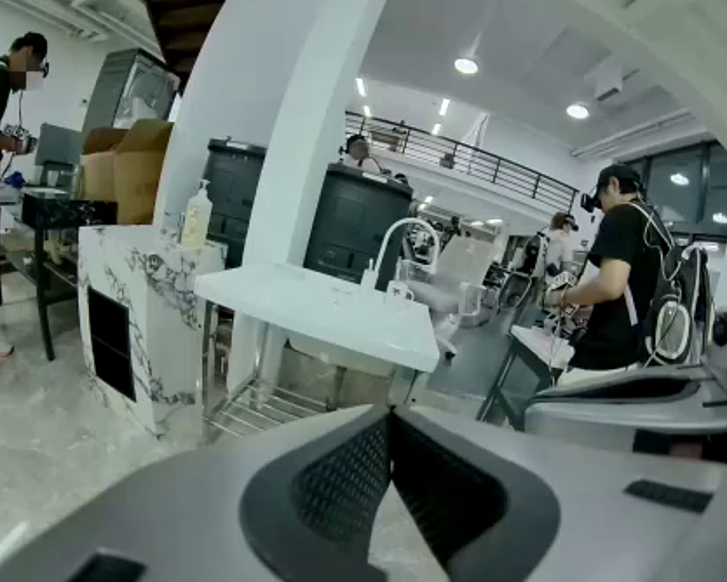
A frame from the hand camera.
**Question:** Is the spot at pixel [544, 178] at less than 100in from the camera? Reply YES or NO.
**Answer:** NO

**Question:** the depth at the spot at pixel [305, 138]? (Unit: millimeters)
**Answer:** That's 1010mm.

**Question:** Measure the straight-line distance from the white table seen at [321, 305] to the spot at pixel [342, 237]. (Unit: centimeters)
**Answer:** About 69.7cm, straight-line.

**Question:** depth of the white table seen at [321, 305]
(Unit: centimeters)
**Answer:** The camera is 79.2cm from the white table seen at [321, 305].

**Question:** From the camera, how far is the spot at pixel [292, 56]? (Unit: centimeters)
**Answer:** The camera is 180.8cm from the spot at pixel [292, 56].

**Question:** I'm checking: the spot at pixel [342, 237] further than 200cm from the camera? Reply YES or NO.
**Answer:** NO

